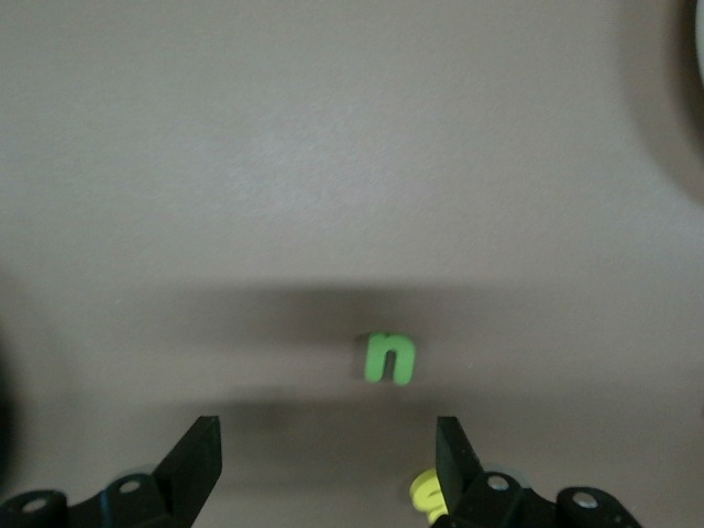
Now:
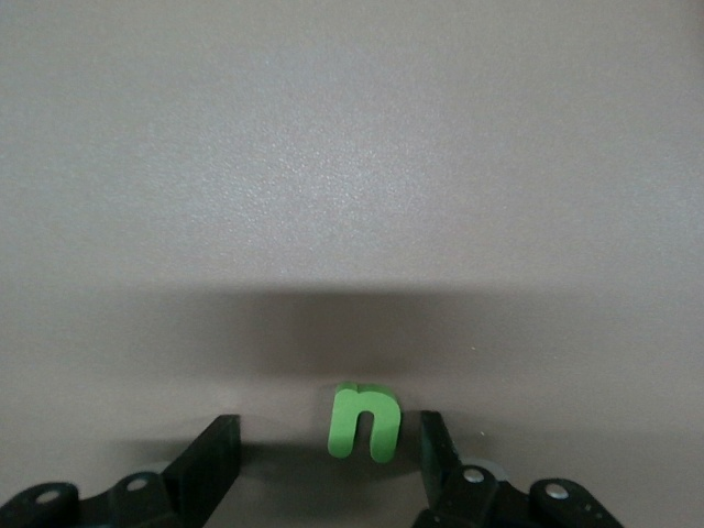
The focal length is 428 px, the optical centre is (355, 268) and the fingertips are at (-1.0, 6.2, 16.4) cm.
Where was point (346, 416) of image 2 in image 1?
[377, 353]
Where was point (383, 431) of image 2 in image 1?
[403, 363]
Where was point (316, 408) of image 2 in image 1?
[354, 349]
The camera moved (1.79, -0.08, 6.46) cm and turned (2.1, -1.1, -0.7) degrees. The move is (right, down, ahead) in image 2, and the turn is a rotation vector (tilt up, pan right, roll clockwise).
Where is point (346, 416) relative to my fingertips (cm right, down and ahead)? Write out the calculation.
Match in image 1: (377, 353)
Lens distortion: small
With the camera's turn undone = (377, 353) rotated by (-2.1, 1.1, 0.7) degrees = (384, 370)
Parallax in y = 370 - 416 = -46 px
Pixels from centre = 370 - 268 = 102 px
Depth = (focal length * move down - pixels from centre * move ahead) / parallax = (428 * (-0.08) - 102 * 6.46) / (-46) = (-34.24 - 658.92) / (-46) = -693.16 / (-46) = 15.1 cm
Right of the camera = (x - centre x) * depth / focal length = (346 - 355) * 15.1 / 428 = -0.3 cm
Down from the camera = (y - centre y) * depth / focal length = (416 - 268) * 15.1 / 428 = 5.2 cm
Offset = (right, down, depth) - fingertips = (-0.3, 5.2, 15.1) - (-1.0, 6.2, 16.4) = (0.7, -1.0, -1.3) cm
Between the fingers? maybe
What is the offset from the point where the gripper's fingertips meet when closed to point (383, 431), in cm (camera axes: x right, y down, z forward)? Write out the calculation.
Match in image 1: (403, 363)
Lens distortion: small
With the camera's turn undone = (403, 363) rotated by (-2.1, 1.1, 0.7) degrees = (411, 380)
Parallax in y = 380 - 431 = -51 px
Pixels from centre = 380 - 268 = 112 px
Depth = (focal length * move down - pixels from centre * move ahead) / parallax = (428 * (-0.08) - 112 * 6.46) / (-51) = (-34.24 - 723.52) / (-51) = -757.76 / (-51) = 14.9 cm
Right of the camera = (x - centre x) * depth / focal length = (383 - 355) * 14.9 / 428 = 1.0 cm
Down from the camera = (y - centre y) * depth / focal length = (431 - 268) * 14.9 / 428 = 5.7 cm
Offset = (right, down, depth) - fingertips = (1.0, 5.7, 14.9) - (-1.0, 6.2, 16.4) = (2.0, -0.5, -1.5) cm
Between the fingers? maybe
